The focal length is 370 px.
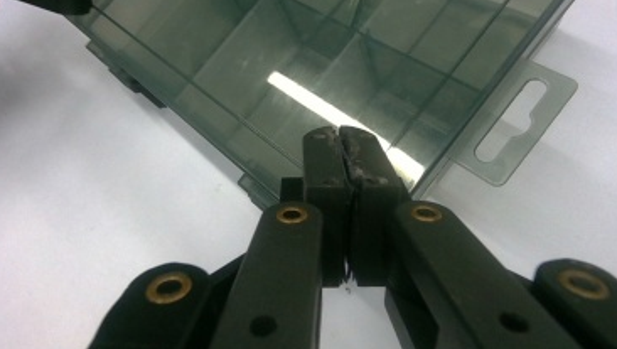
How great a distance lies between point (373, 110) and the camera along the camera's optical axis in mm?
166

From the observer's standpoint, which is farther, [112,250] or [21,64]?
[21,64]

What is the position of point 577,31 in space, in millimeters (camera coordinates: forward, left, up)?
(149, -112, 60)

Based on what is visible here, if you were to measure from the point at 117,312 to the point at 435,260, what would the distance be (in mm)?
50

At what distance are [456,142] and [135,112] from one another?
182mm

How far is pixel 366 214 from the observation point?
0.268ft

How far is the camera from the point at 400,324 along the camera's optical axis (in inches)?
3.03

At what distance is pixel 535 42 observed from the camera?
0.118m

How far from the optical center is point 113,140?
0.215 meters

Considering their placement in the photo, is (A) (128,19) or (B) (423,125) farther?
(A) (128,19)

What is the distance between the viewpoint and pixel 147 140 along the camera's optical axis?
0.206m

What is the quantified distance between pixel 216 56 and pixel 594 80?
0.151m

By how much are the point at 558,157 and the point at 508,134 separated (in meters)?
0.020

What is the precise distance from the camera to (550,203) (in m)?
0.135

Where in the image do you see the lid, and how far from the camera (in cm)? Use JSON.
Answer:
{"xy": [332, 32], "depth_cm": 15.0}

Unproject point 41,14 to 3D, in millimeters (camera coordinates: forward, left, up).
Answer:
(280, 207, 124)

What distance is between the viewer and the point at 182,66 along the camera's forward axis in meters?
0.198
